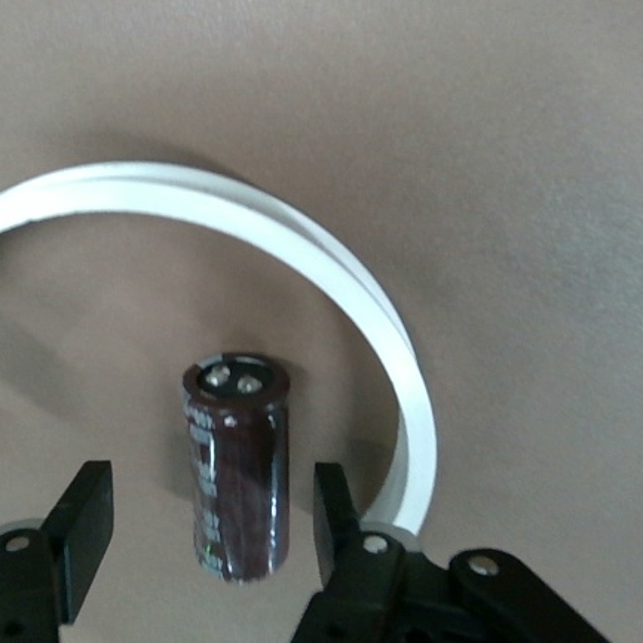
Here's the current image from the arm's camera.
the dark cylindrical capacitor vertical displacement from gripper boresight, wrist camera ... 1.8 centimeters up.
the dark cylindrical capacitor lateral position vs fingertips ... 0.8 centimeters right.
